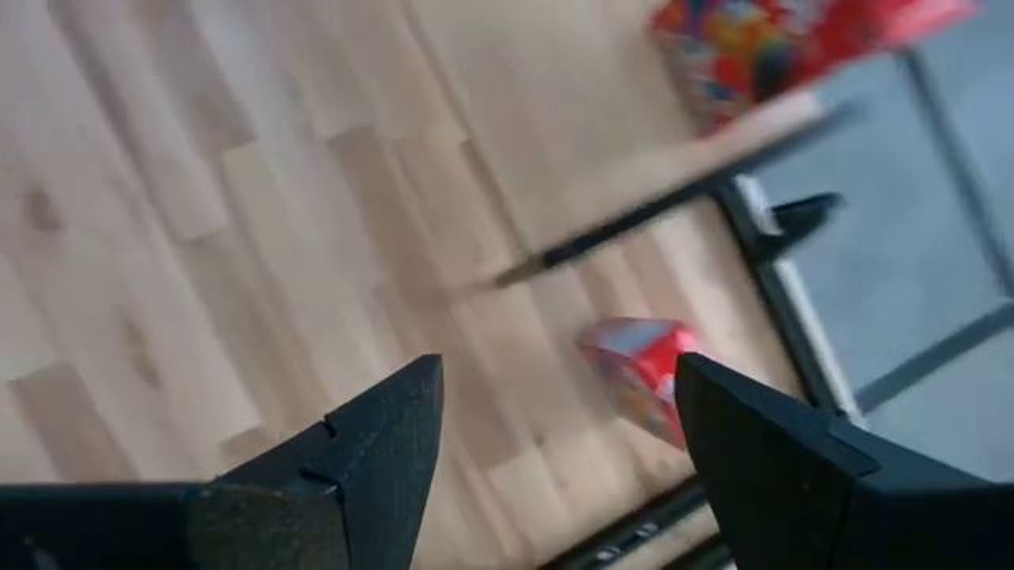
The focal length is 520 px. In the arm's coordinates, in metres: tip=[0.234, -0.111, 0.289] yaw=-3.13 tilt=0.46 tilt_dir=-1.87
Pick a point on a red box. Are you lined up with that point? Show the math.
Red box: pixel (644, 372)
Where the gripper would land: (472, 340)
Gap right in the picture ~ 0.095 m
Gap up in the picture ~ -0.017 m
Picture right, in the arm's axes = (cos(yaw), sin(yaw)) = (cos(-3.13), sin(-3.13)) = (-1.000, -0.012)
Picture up, in the arm's axes = (-sin(yaw), cos(yaw)) = (0.012, -1.000)
Move = gap right * picture right + gap up * picture up = 0.095 * (-1.000, -0.012) + (-0.017) * (0.012, -1.000) = (-0.095, 0.016) m
Goal = tip + move = (0.234, -0.111) + (-0.095, 0.016) = (0.139, -0.095) m
Length of the move = sqrt((-0.095)**2 + 0.016**2) = 0.096 m
Lined up (within 0.02 m)? 0.096 >= 0.02, so no
